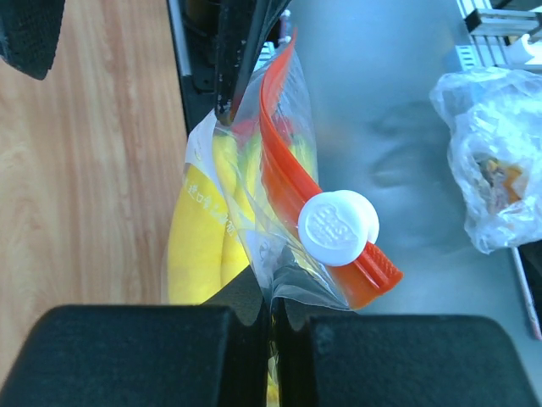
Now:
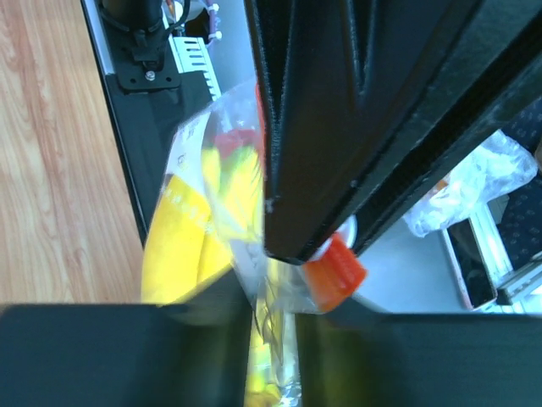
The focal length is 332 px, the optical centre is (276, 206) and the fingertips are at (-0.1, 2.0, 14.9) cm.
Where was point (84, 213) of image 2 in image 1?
[155, 198]
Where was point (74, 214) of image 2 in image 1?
[146, 199]
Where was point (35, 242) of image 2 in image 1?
[113, 222]
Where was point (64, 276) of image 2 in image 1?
[134, 254]
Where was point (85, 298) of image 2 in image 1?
[149, 275]
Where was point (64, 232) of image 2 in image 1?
[137, 215]
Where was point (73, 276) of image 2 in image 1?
[141, 255]
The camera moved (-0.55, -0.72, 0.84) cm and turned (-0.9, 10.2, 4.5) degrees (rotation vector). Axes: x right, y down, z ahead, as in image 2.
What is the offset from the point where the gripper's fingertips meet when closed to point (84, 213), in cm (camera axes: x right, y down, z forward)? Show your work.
Same point in image 1: (155, 198)
Lens distortion: small
Corrected for the turn = (155, 198) rotated by (0.9, -10.2, -4.5) degrees = (82, 205)
Parallax in y = 205 − 213 = -8 px, too small to triangulate
Depth by eye ≈ 32.5 cm
Right of the camera ≈ -19.1 cm
Down from the camera ≈ 0.7 cm
Offset = (right, down, depth) − fingertips = (-19.1, 0.7, 32.5) − (-0.1, 2.0, 14.9) = (-19.0, -1.3, 17.6) cm
Between the fingers? no
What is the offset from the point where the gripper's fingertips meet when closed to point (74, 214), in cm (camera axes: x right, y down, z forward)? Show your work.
Same point in image 1: (146, 199)
Lens distortion: small
Corrected for the turn = (146, 199) rotated by (0.9, -10.2, -4.5) degrees = (72, 207)
Parallax in y = 207 − 214 = -7 px, too small to triangulate
Depth by eye ≈ 32.1 cm
Right of the camera ≈ -19.9 cm
Down from the camera ≈ 0.9 cm
Offset = (right, down, depth) − fingertips = (-19.9, 0.9, 32.1) − (-0.1, 2.0, 14.9) = (-19.8, -1.1, 17.2) cm
Between the fingers? no
